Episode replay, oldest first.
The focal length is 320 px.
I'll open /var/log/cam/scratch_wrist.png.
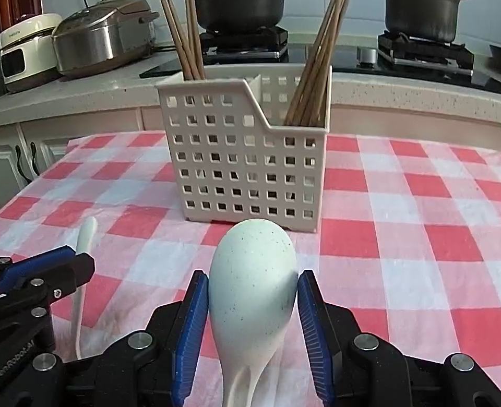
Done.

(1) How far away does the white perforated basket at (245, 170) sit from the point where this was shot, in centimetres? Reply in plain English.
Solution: 28.6 centimetres, roughly.
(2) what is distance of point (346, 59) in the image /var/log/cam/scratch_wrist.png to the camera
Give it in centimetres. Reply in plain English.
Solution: Maybe 60.4 centimetres.
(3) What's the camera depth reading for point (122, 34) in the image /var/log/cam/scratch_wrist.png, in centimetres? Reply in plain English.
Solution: 75.7 centimetres, roughly.
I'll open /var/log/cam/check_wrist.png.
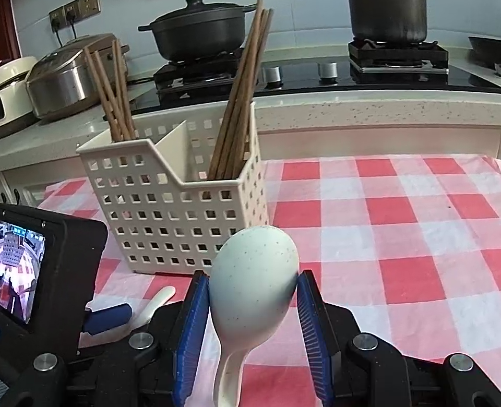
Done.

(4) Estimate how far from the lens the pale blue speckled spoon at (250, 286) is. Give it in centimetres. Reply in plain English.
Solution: I'd say 11.6 centimetres.
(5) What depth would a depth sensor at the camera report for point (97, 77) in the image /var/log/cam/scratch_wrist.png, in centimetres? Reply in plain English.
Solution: Looks like 72.3 centimetres.
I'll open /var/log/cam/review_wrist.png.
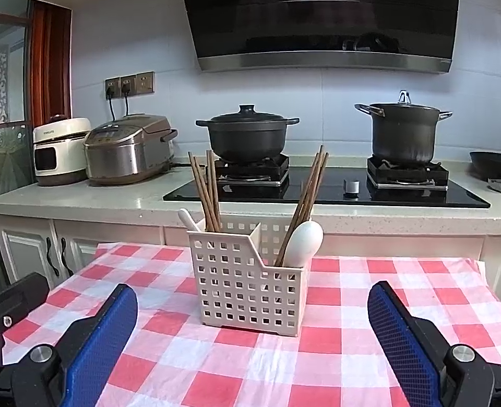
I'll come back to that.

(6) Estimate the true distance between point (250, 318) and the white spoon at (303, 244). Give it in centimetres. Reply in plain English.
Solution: Approximately 13.3 centimetres.
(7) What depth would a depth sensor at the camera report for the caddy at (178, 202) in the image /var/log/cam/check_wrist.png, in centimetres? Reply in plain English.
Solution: It's 25.9 centimetres away.
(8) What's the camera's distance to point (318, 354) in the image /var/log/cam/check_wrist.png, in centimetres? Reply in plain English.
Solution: Looks like 8.0 centimetres.
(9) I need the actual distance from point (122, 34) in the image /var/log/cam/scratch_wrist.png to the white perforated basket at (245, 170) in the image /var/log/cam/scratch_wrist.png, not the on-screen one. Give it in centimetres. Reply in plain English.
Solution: 73.4 centimetres
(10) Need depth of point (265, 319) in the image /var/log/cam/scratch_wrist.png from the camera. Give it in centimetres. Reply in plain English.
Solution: 11.4 centimetres.
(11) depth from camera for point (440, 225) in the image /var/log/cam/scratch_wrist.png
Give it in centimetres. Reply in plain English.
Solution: About 30.2 centimetres from the camera.
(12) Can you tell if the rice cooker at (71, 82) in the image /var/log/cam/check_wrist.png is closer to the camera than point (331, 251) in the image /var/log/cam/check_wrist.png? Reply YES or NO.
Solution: NO
